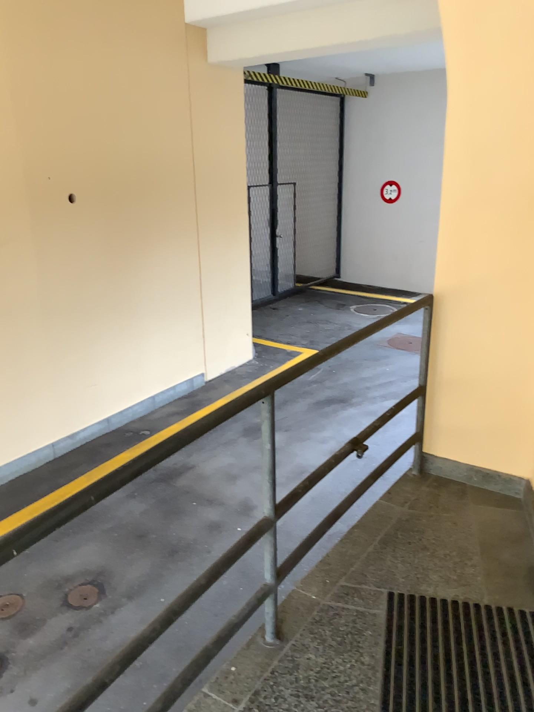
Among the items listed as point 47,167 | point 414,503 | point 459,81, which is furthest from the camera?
point 47,167

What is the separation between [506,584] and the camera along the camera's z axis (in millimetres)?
2232

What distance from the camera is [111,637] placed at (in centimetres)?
315

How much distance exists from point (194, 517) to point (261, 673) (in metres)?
2.41

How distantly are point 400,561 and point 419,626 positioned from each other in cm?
34

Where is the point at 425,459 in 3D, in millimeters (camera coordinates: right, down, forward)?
(843, 585, 3109)

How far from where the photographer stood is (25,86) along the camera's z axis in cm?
453

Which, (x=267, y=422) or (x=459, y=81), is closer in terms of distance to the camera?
(x=267, y=422)

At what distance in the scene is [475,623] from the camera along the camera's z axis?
6.72 feet

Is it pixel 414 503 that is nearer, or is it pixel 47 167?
pixel 414 503

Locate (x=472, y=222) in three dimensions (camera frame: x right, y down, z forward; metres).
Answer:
(0.92, -0.56, 2.63)

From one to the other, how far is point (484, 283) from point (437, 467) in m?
1.00

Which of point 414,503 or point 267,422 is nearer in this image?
point 267,422

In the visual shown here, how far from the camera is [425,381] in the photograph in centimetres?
296

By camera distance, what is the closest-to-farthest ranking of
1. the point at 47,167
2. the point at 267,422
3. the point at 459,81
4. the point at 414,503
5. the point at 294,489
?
the point at 267,422, the point at 294,489, the point at 459,81, the point at 414,503, the point at 47,167

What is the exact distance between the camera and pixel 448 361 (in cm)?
287

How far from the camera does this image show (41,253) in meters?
4.86

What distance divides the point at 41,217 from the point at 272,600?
3874 mm

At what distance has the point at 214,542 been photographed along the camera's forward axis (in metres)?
3.97

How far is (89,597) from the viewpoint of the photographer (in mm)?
3488

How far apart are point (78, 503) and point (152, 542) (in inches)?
118

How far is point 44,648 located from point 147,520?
115cm

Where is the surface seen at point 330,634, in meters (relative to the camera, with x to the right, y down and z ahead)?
(0.22, 0.98, 2.01)
